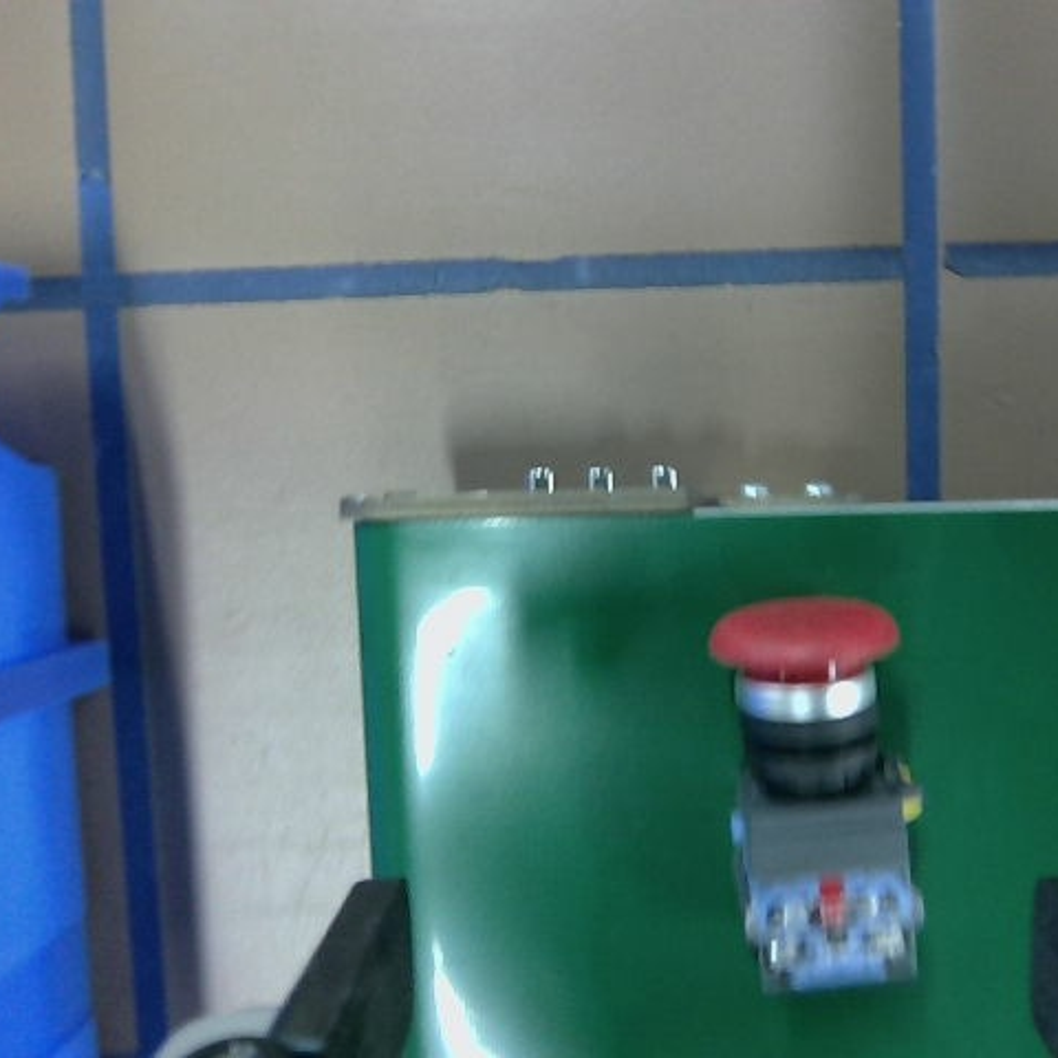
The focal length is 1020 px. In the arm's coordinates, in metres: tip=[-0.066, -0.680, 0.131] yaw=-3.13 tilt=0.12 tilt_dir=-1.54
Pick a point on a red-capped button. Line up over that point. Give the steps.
Red-capped button: pixel (785, 640)
Going straight down, the gripper lands at: (709, 782)
Error right in the picture ≈ 0.017 m
Error up in the picture ≈ 0.033 m
Picture right, in the arm's axes = (cos(yaw), sin(yaw)) = (cos(-3.13), sin(-3.13)) = (-1.000, -0.012)
Picture up, in the arm's axes = (-sin(yaw), cos(yaw)) = (0.012, -1.000)
Move = error right × picture right + error up × picture up = 0.017 × (-1.000, -0.012) + 0.033 × (0.012, -1.000) = (-0.017, -0.033) m
New position = tip + move = (-0.066, -0.680) + (-0.017, -0.033) = (-0.083, -0.713) m
Length of the move = √((-0.017)² + (-0.033)²) = 0.037 m
Already lined up (within 0.02 m)? 0.037 ≥ 0.02, so no
